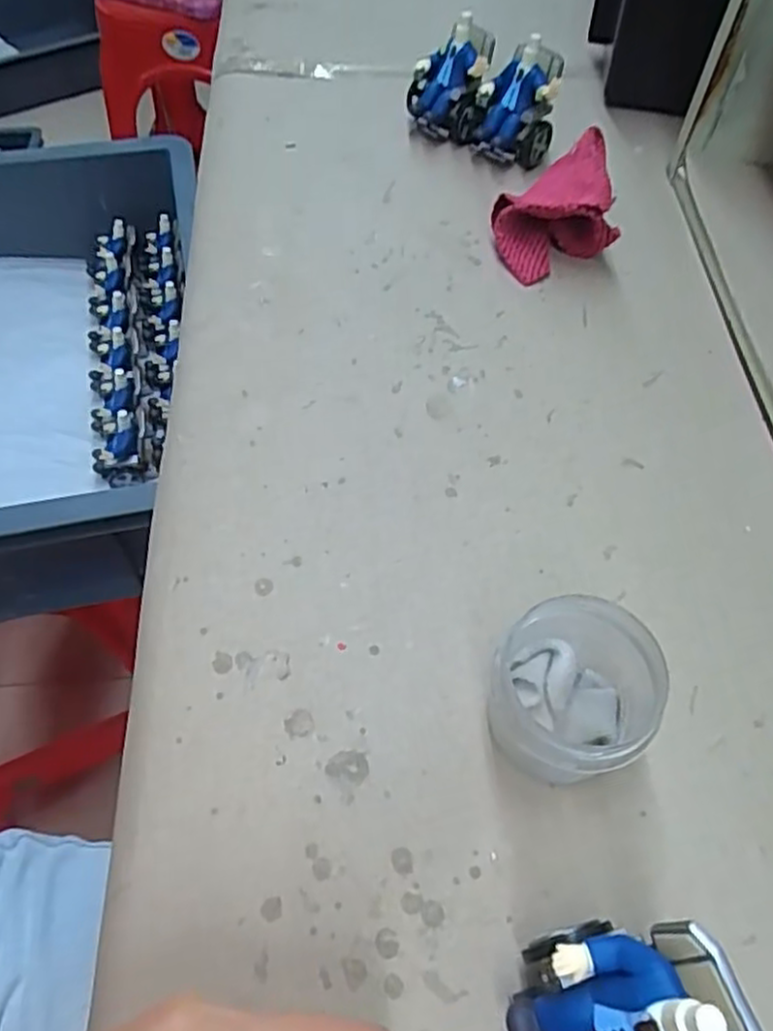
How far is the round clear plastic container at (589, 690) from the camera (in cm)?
24.0
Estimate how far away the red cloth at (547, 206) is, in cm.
39.7
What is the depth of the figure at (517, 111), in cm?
44.1
